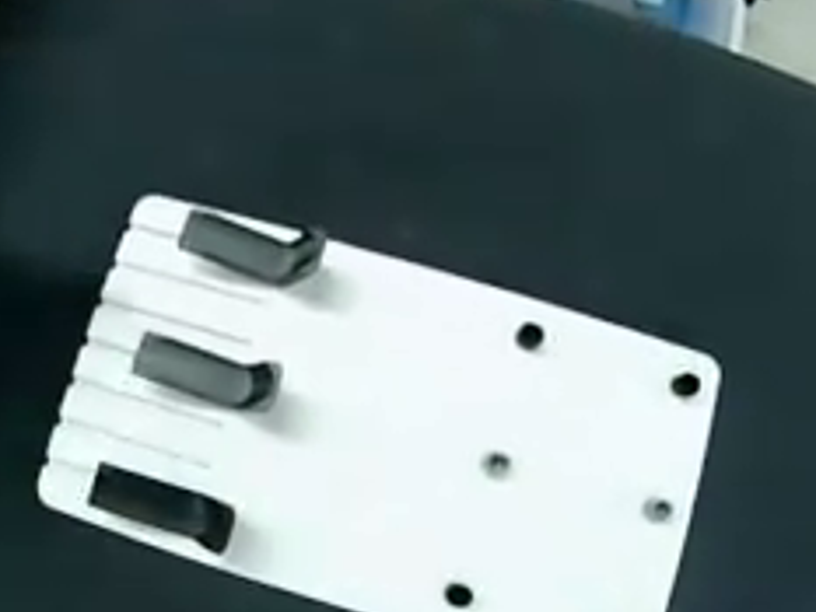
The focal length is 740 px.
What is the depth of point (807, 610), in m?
0.315
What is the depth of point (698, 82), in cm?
36.7
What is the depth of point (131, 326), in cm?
34.2
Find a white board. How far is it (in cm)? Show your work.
Position in the image: (436, 459)
Opposite edges: (335, 601), (433, 269)
Apparent size = sqrt((433 - 335)^2 + (601 - 269)^2) = 346 px
Physical size ≈ 15.9 cm
Distance = focal length * physical size / apparent size = 740 * 15.9 / 346 = 34.0 cm
